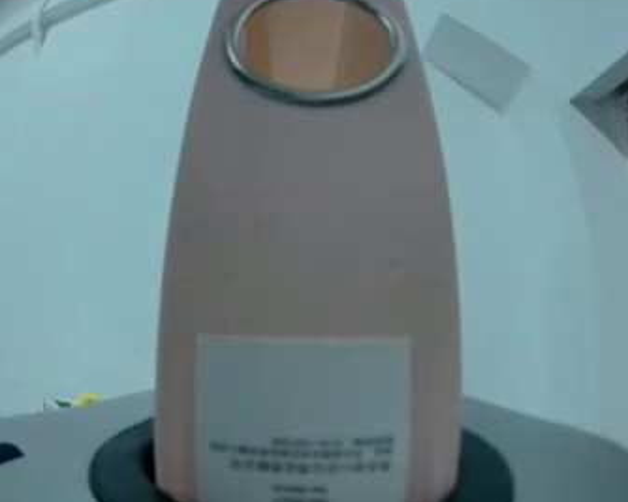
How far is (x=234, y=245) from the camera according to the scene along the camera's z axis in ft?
0.20

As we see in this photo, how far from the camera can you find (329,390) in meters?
0.06

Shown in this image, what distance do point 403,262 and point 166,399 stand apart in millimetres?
61

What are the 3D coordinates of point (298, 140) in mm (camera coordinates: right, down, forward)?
(-4, -28, 68)

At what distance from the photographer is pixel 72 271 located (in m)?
0.52

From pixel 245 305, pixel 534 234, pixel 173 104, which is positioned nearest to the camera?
pixel 245 305

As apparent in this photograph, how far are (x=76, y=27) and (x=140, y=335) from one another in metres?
1.03

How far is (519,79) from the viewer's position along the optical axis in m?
0.45

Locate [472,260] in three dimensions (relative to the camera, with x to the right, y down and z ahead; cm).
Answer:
(30.6, 2.0, 51.1)

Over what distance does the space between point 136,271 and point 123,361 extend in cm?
19.2

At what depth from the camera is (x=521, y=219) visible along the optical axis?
518mm

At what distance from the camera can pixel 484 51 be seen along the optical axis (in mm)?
446

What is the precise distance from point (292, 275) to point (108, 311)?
0.63 m

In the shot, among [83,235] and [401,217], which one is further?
[83,235]

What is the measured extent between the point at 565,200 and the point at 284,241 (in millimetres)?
590

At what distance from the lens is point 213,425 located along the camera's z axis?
2.06 inches

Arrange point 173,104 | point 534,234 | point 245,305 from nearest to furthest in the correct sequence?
1. point 245,305
2. point 534,234
3. point 173,104

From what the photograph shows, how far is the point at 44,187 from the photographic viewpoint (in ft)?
1.79

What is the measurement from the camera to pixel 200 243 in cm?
6.2

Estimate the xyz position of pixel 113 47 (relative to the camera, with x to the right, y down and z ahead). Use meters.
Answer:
(-0.569, -0.580, 0.592)

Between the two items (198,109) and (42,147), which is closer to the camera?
(198,109)

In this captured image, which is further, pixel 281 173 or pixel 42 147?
pixel 42 147

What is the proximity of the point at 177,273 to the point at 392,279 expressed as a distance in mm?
48
